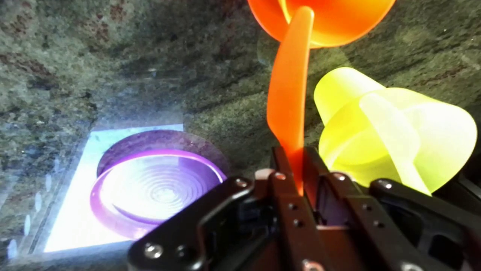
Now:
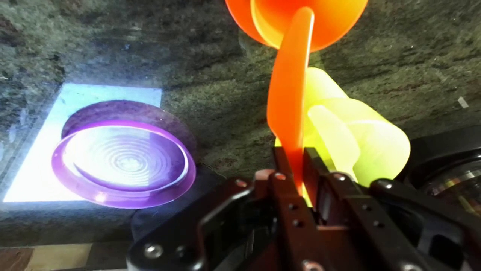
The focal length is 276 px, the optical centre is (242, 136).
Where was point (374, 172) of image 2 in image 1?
[435, 165]
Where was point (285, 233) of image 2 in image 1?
on the gripper
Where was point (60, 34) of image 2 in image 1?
[90, 71]
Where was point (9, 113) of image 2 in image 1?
[47, 157]
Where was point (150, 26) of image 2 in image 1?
[175, 50]
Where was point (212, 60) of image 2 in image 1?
[238, 75]
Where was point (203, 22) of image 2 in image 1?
[226, 37]
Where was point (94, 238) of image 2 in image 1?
out of view
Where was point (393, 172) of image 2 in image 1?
[458, 161]
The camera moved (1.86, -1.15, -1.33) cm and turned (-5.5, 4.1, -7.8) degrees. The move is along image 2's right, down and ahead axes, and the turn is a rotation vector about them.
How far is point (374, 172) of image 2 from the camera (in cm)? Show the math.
Match in image 1: (435, 165)
Lens distortion: small
With the camera's turn undone = (435, 165) rotated by (5.5, -4.1, 7.8) degrees = (402, 161)
Parallax in x = 402 - 374 = 28 px
Pixels from centre = 402 - 242 = 160 px
Depth = (focal length × move right - pixels from centre × move ahead) / parallax = (276 × 1.86 - 160 × (-1.33)) / 28 = (513.36 - (-212.8)) / 28 = 726.16 / 28 = 25.9 cm
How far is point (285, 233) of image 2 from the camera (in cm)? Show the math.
Match in image 1: it moves with the camera, so can't triangulate
Depth ≈ 8.3 cm
